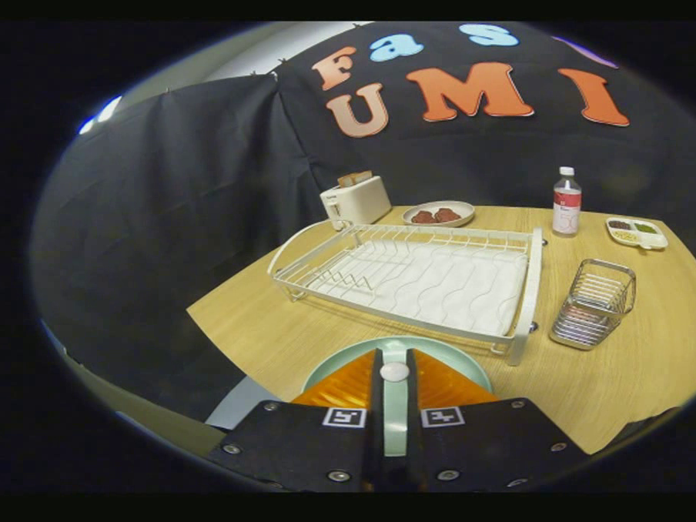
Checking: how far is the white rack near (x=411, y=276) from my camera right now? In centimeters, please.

40.6 centimeters

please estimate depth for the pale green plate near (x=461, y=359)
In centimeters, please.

20.3 centimeters

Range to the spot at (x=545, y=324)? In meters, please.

0.197 meters

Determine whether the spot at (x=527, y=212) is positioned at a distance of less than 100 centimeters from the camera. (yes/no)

yes

